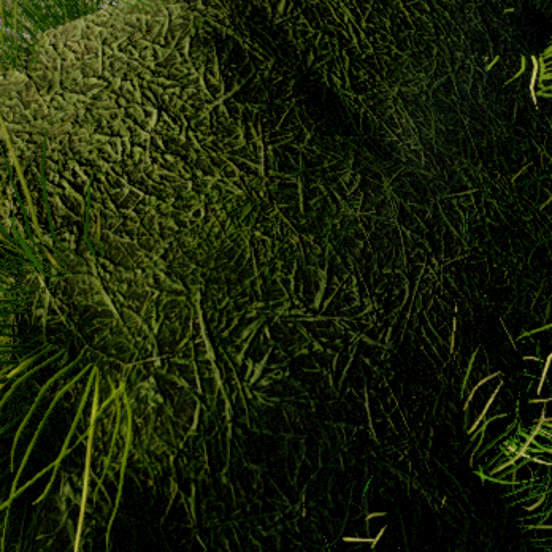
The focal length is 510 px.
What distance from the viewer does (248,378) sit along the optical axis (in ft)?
4.84

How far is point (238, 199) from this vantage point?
1.62m

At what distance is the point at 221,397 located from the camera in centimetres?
145

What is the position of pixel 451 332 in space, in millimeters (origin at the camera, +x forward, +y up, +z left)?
(1719, -177, -588)

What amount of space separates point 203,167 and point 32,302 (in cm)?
65

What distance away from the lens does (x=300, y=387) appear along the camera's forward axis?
1.51 m

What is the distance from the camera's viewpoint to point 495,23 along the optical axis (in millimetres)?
2198

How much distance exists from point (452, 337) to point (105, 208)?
119 centimetres

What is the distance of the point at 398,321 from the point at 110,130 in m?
1.15

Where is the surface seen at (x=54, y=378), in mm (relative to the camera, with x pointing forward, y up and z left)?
(1438, -256, 580)

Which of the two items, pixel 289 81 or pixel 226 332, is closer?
pixel 226 332

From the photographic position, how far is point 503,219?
1.90m

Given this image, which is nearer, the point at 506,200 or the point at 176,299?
the point at 176,299

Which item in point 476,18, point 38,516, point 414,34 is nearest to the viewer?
point 38,516

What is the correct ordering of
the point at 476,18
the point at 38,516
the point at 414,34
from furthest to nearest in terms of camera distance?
the point at 476,18, the point at 414,34, the point at 38,516

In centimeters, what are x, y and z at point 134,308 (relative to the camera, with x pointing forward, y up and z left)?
(151, -8, 40)

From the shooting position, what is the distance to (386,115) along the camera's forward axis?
1830 millimetres

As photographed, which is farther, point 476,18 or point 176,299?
point 476,18

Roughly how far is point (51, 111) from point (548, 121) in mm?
2083

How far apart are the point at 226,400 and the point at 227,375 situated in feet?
0.21

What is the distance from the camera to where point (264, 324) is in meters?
1.52

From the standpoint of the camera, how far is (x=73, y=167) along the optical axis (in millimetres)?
1664

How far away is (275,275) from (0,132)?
3.61ft
